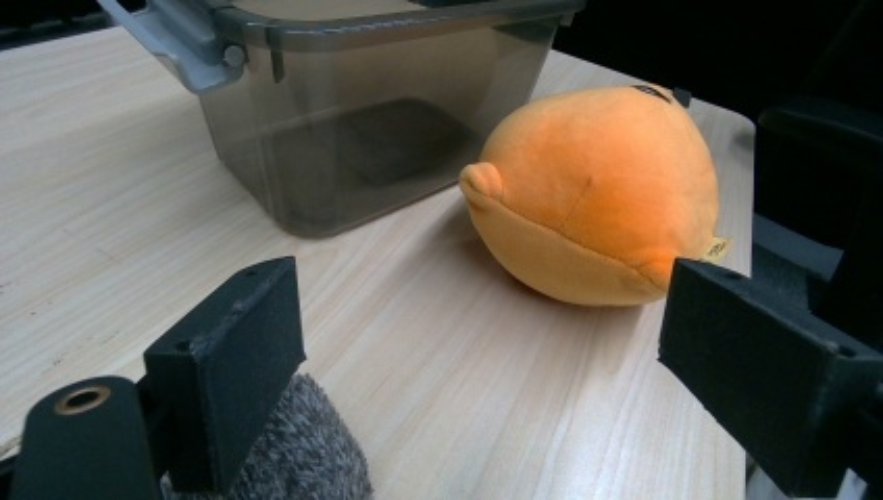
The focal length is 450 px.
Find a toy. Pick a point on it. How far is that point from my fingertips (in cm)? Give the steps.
Where the fingertips would meet: at (480, 280), depth: about 11.4 cm
Toy: at (590, 182), depth: about 20.1 cm
Forward = object depth - fingertip depth = 20.1 - 11.4 = 8.7 cm
Right of the fingertips: about 5.6 cm
Down from the fingertips: about -3.8 cm
Distance = sqrt(forward^2 + right^2 + down^2) = sqrt(8.7^2 + 5.6^2 + (-3.8)^2) = 11.0 cm
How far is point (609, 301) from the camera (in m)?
0.219
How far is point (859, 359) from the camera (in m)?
0.062
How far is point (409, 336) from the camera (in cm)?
23.3
